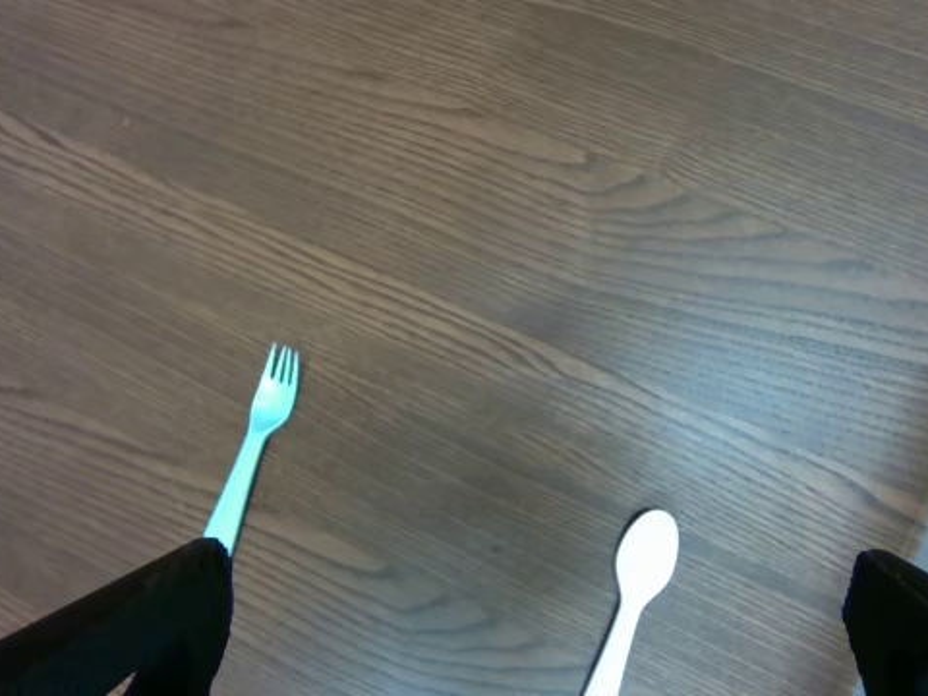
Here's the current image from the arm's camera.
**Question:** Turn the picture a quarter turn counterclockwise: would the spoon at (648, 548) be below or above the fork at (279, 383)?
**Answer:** Above

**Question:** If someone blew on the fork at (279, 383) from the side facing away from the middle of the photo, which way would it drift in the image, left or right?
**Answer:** Right

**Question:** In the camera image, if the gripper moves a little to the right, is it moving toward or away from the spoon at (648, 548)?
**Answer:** Toward

